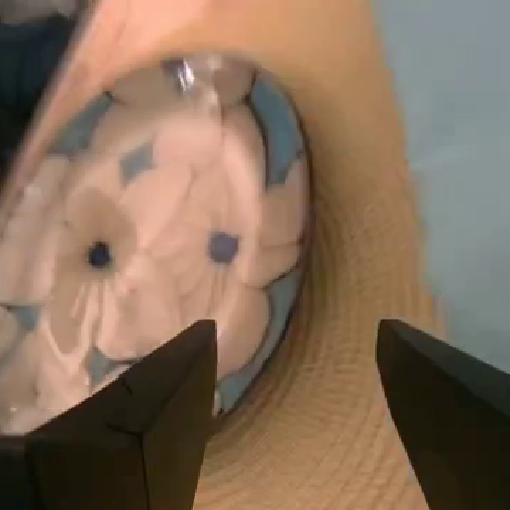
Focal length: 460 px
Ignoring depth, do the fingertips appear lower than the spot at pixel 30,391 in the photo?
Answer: No.
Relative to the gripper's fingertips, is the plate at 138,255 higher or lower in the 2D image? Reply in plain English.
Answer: The plate at 138,255 is higher in the 2D image.
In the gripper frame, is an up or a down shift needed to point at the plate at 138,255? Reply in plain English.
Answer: Move the gripper down.
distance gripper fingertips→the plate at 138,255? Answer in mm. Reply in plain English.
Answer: Close to 143 mm.
